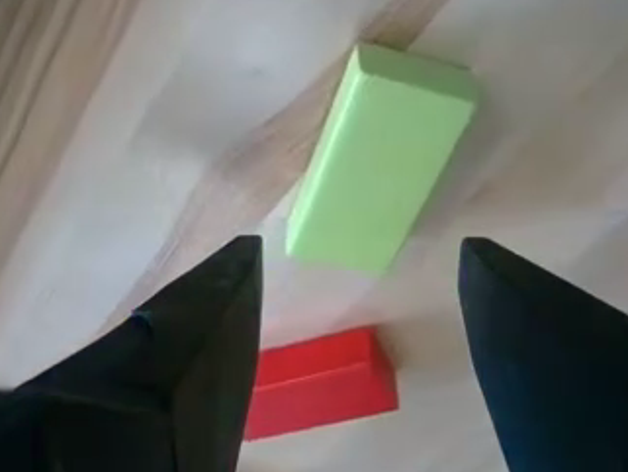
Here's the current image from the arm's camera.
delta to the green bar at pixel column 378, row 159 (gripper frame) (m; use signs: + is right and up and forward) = (0.005, 0.003, 0.047)
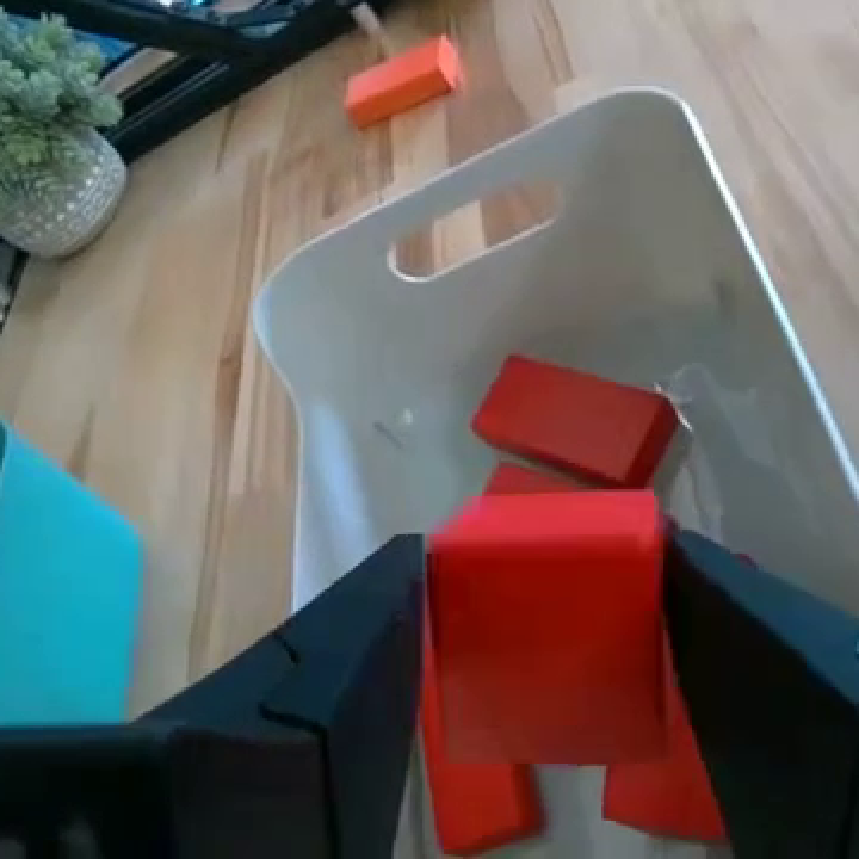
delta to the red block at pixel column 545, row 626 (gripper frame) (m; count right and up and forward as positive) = (-0.002, -0.001, -0.013)
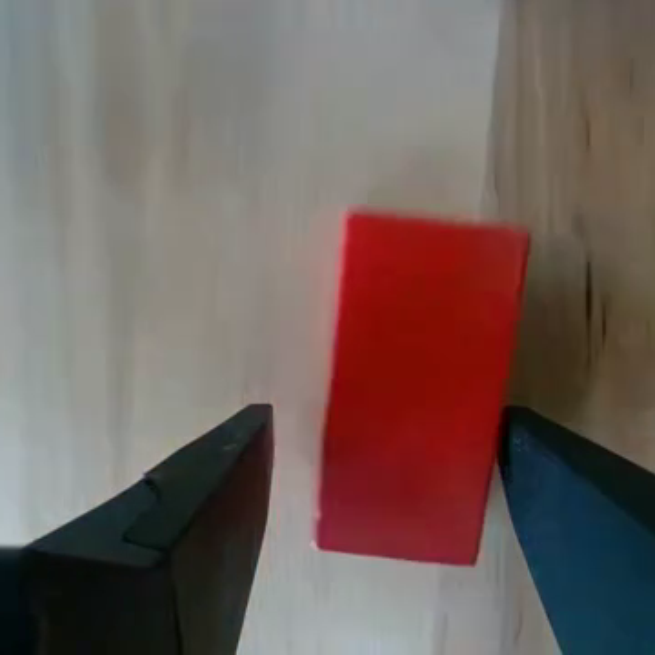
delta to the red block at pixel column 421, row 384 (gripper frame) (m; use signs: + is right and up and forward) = (0.003, 0.015, -0.011)
